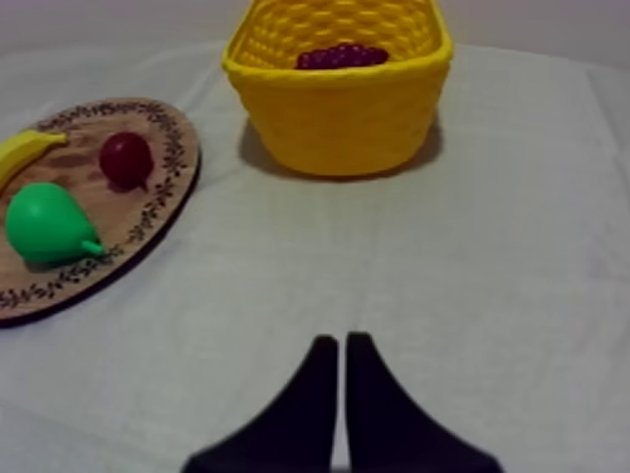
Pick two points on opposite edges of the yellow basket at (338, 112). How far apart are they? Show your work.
True span ≈ 15.7 cm
Opposite edges: (234, 88), (442, 88)
Span in pixels = 442 − 234 = 208 px
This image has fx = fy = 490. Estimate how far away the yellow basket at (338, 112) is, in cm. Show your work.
Depth = focal length × true span / span in pixels = 490 × 15.7 / 208 = 37.0 cm
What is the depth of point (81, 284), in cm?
31.3
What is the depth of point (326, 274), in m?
0.33
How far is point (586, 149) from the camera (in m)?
0.43
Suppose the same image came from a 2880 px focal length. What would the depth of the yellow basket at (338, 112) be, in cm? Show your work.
Depth = focal length × true span / span in pixels = 2880 × 15.7 / 208 = 217.4 cm
